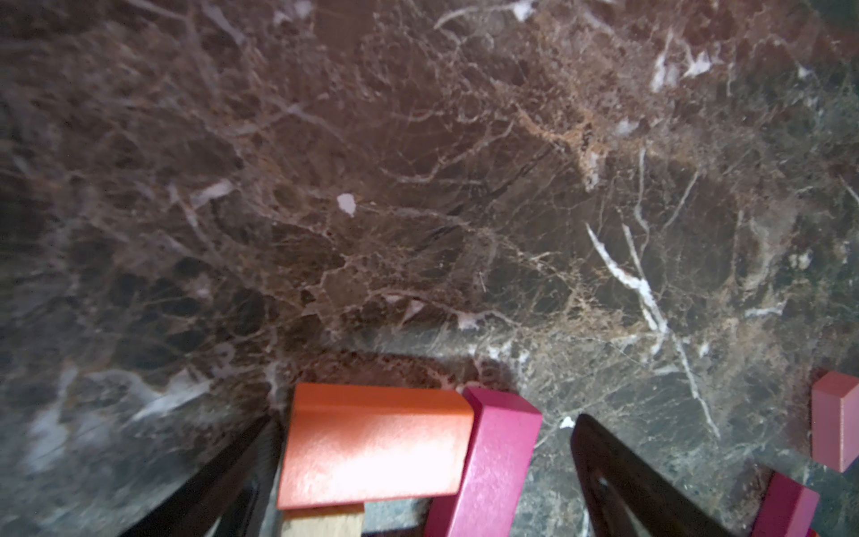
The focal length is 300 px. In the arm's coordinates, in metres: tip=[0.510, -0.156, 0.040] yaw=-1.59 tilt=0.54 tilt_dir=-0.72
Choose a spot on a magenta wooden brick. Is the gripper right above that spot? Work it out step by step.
Magenta wooden brick: at (475, 513)
Where the gripper would land: (418, 425)
Offset right in the picture ~ 0.022 m
Offset up in the picture ~ -0.038 m
Picture right, in the arm's axes = (cos(yaw), sin(yaw)) = (cos(-1.59), sin(-1.59)) = (-0.019, -1.000)
Picture up, in the arm's axes = (-sin(yaw), cos(yaw)) = (1.000, -0.019)
Move = offset right * picture right + offset up * picture up = 0.022 * (-0.019, -1.000) + (-0.038) * (1.000, -0.019) = (-0.038, -0.021) m
Target = tip + move = (0.510, -0.156) + (-0.038, -0.021) = (0.472, -0.177) m
Length of the move = sqrt((-0.038)**2 + (-0.021)**2) = 0.043 m
Lined up (within 0.02 m)? 0.043 >= 0.02, so no
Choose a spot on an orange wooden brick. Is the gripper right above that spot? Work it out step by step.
Orange wooden brick: at (377, 444)
Where the gripper would land: (418, 425)
Offset right in the picture ~ -0.014 m
Offset up in the picture ~ -0.003 m
Picture right, in the arm's axes = (cos(yaw), sin(yaw)) = (cos(-1.59), sin(-1.59)) = (-0.019, -1.000)
Picture up, in the arm's axes = (-sin(yaw), cos(yaw)) = (1.000, -0.019)
Move = offset right * picture right + offset up * picture up = -0.014 * (-0.019, -1.000) + (-0.003) * (1.000, -0.019) = (-0.003, 0.014) m
Target = tip + move = (0.510, -0.156) + (-0.003, 0.014) = (0.507, -0.142) m
Length of the move = sqrt((-0.003)**2 + 0.014**2) = 0.014 m
Lined up (within 0.02 m)? 0.014 < 0.02, so yes
